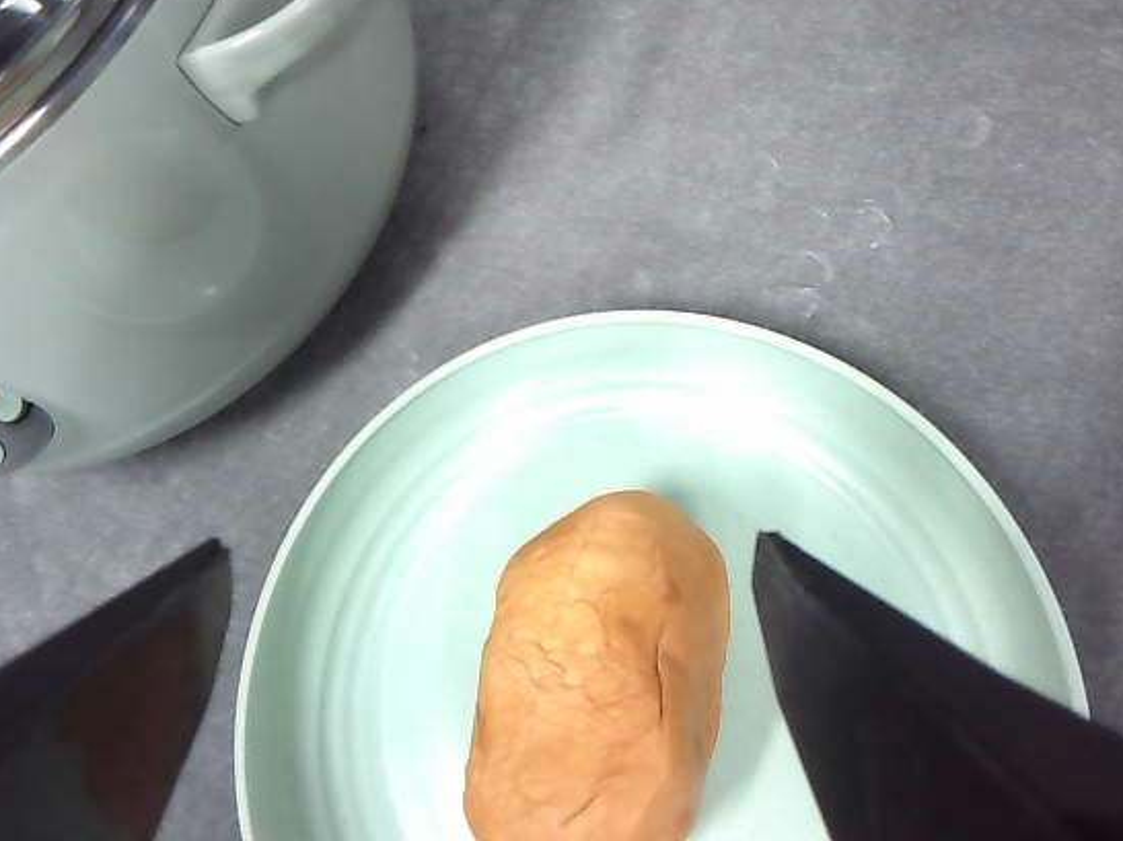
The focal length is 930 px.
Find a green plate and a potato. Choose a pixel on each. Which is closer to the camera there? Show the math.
Green plate: pixel (729, 418), depth ~ 25.7 cm
Potato: pixel (605, 650), depth ~ 19.6 cm
Depths: 19.6 < 25.7
Answer: potato
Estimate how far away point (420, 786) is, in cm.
24.8
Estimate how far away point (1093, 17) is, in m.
0.281
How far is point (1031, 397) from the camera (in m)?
0.245
